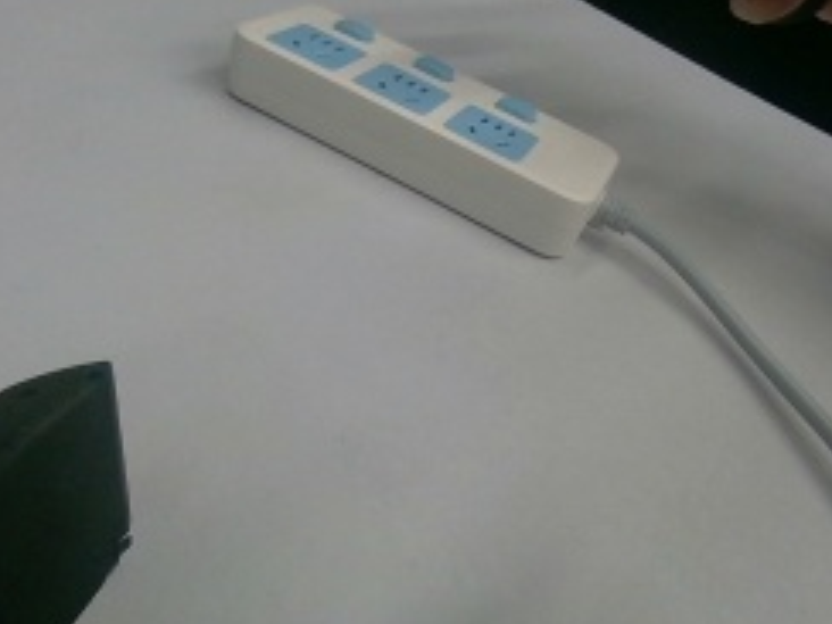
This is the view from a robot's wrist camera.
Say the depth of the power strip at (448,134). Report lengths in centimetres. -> 28.9 cm
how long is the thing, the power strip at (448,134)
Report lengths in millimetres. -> 166 mm
